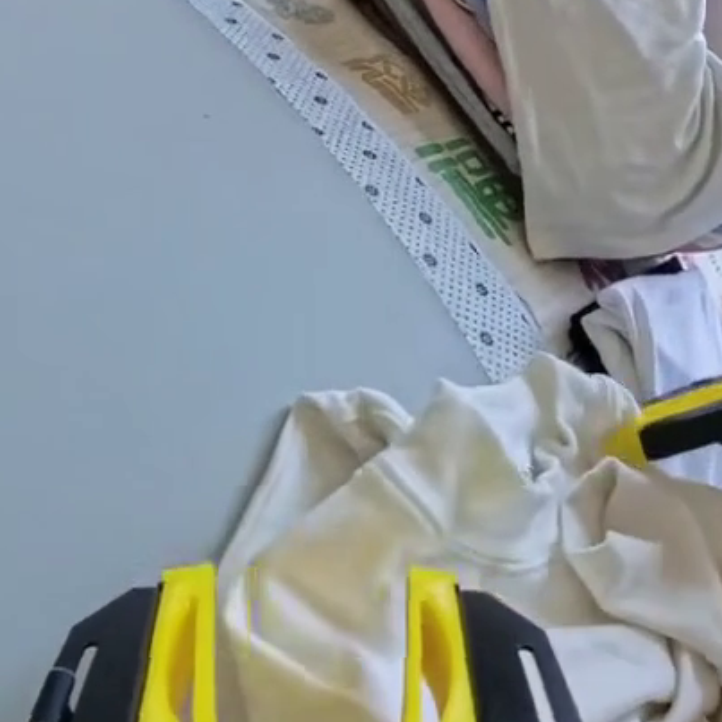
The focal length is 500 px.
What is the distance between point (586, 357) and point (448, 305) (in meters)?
0.126

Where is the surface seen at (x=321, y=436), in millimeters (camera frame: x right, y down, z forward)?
(-17, 32, 216)

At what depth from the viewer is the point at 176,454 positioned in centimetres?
18.8

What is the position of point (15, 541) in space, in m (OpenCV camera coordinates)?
(-0.125, 0.055, 0.146)

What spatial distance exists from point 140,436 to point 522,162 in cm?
36.2

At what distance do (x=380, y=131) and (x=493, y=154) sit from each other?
5.74 inches

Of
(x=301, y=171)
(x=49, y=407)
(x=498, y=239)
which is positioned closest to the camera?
(x=49, y=407)

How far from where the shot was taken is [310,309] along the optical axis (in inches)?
9.78

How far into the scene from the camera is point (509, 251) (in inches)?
14.35

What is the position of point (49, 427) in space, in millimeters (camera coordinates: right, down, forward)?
(-119, 17, 172)

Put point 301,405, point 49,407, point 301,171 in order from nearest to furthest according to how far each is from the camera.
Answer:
point 49,407 → point 301,405 → point 301,171

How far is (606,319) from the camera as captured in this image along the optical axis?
1.158 feet

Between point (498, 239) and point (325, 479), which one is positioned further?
point (498, 239)

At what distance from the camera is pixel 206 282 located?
232 mm

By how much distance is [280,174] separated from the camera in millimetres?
284

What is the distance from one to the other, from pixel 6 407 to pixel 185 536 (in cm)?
8.9

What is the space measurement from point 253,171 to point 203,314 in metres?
0.101

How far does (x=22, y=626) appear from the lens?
0.435 ft

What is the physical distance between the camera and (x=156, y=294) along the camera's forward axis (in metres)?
0.219

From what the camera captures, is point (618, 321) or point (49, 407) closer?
point (49, 407)

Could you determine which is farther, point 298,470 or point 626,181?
point 626,181

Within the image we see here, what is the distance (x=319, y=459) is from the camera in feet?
0.694

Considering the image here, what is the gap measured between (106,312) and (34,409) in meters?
0.053
